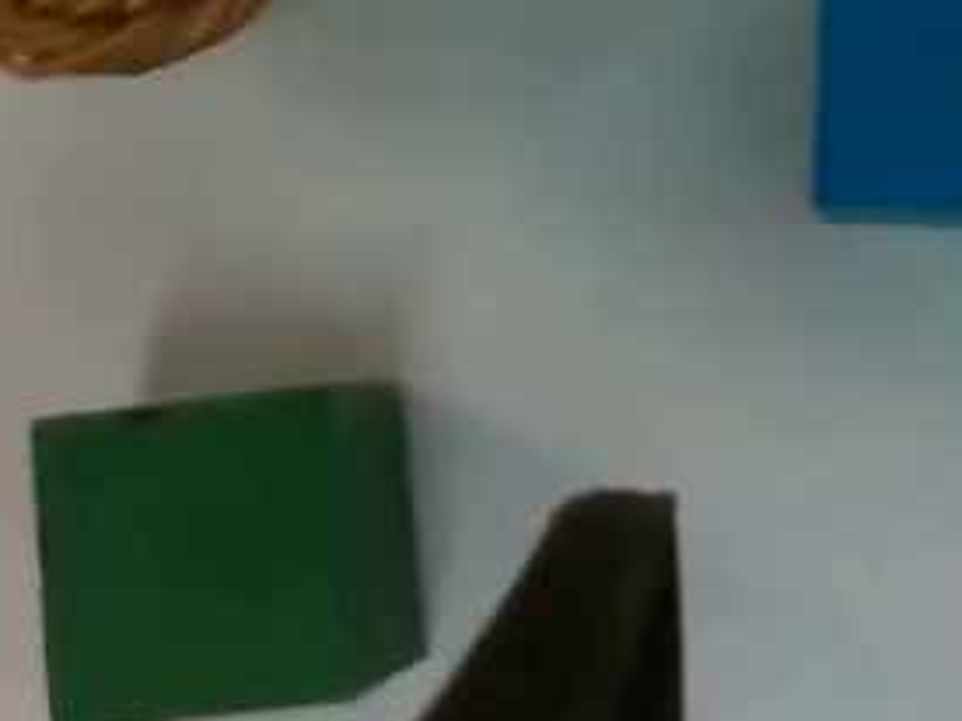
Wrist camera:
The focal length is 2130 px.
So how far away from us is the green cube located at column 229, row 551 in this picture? 33.9cm from the camera.
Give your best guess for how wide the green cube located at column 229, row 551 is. roughly 6.2cm
